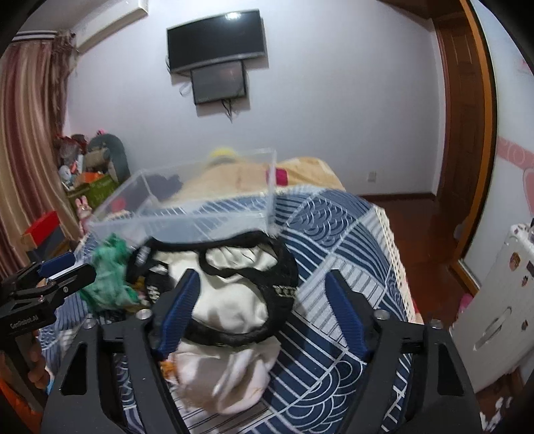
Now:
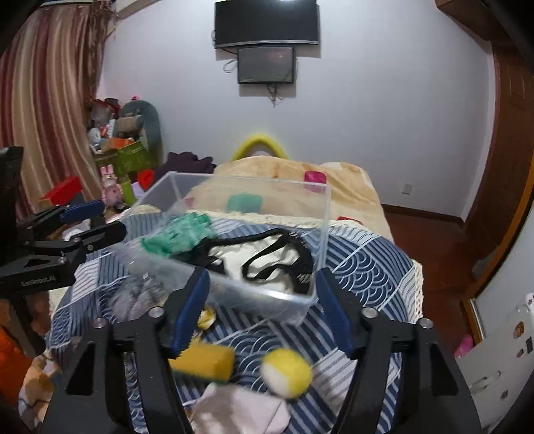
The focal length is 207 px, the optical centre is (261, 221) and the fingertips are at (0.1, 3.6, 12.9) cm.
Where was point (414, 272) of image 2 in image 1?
[375, 212]
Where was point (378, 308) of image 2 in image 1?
[342, 236]
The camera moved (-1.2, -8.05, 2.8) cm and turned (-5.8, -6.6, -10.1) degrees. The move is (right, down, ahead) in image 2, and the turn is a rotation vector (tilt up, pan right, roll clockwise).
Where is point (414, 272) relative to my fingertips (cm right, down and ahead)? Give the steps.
Same point in image 1: (375, 212)
Lens distortion: too large to triangulate
Depth by eye ≈ 23.2 cm
Right of the camera ≈ 22.1 cm
Down from the camera ≈ 7.4 cm
Offset = (right, down, depth) - fingertips = (22.1, 7.4, 23.2) - (0.1, 3.6, 12.9) = (22.0, 3.8, 10.3) cm
Is that point where the fingertips would close? no
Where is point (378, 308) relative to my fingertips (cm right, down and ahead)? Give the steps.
Same point in image 1: (342, 236)
Lens distortion: too large to triangulate
Depth by eye ≈ 18.1 cm
Right of the camera ≈ 12.6 cm
Down from the camera ≈ 9.3 cm
Offset = (right, down, depth) - fingertips = (12.6, 9.3, 18.1) - (0.1, 3.6, 12.9) = (12.5, 5.7, 5.2) cm
Is that point where the fingertips would close? no
